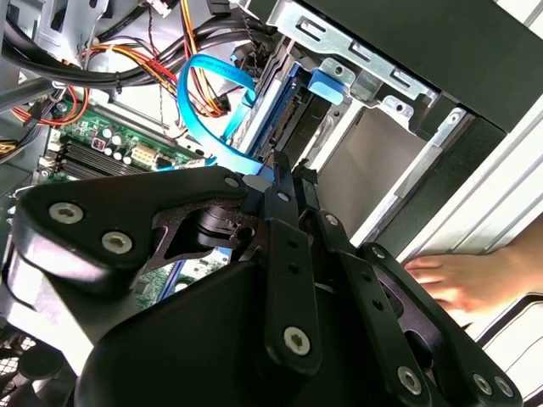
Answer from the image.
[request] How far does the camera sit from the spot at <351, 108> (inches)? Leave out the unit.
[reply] 6.6
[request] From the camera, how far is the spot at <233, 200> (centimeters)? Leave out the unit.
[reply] 10.8
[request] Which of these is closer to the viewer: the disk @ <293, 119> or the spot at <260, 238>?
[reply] spot at <260, 238>
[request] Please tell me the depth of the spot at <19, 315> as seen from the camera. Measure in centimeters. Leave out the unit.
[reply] 7.5
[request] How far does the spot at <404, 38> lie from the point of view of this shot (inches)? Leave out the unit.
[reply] 5.3
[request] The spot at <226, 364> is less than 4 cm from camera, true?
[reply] No.
